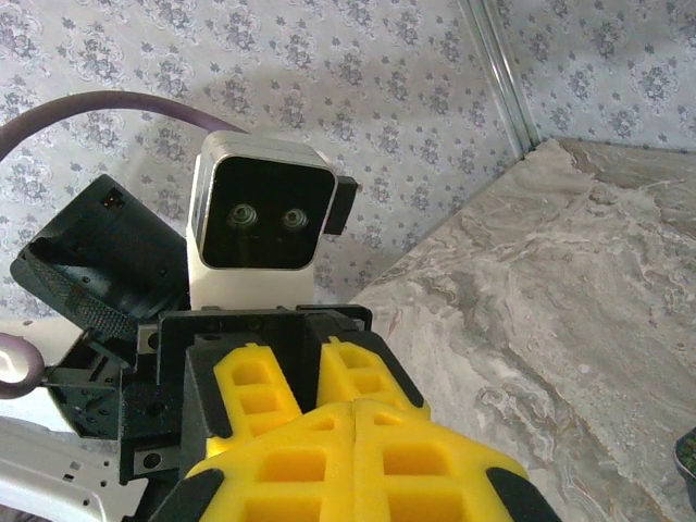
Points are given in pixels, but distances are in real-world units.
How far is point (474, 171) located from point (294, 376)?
0.742 metres

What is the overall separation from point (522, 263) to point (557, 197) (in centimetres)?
14.2

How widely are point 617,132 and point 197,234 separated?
28.01 inches

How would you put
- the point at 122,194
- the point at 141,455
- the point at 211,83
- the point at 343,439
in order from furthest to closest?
the point at 211,83 → the point at 122,194 → the point at 141,455 → the point at 343,439

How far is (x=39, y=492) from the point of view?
0.353 metres

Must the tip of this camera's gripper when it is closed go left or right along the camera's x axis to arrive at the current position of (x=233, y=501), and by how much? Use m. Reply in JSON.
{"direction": "left", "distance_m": 0.017}

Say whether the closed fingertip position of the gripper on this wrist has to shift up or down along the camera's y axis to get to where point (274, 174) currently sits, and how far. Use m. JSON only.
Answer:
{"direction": "up", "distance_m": 0.064}

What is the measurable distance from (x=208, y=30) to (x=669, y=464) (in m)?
0.695

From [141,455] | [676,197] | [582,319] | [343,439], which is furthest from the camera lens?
[676,197]

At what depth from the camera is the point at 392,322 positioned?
62.9 centimetres

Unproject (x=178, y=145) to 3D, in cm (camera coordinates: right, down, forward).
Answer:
(-24.1, -16.5, 59.8)

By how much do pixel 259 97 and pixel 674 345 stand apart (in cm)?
59.3

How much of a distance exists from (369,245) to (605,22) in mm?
475

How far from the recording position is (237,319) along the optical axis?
0.490ft

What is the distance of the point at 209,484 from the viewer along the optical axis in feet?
0.198

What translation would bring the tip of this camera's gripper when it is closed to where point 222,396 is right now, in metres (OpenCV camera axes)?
(-0.034, 0.000, 0.016)

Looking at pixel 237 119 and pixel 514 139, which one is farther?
pixel 514 139

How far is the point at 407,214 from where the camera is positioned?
0.794 m

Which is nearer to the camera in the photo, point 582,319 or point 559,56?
point 582,319

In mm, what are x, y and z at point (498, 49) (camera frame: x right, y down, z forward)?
(257, -366, 727)

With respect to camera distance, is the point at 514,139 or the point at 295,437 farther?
the point at 514,139

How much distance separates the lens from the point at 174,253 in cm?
21.7

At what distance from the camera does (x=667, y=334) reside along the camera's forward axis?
40.8cm

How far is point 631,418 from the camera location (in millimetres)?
372

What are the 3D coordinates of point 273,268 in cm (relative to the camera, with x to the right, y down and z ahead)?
(-2.9, 0.3, 16.2)

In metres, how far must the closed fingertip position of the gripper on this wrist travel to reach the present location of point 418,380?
0.454

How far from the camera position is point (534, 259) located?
57.1cm
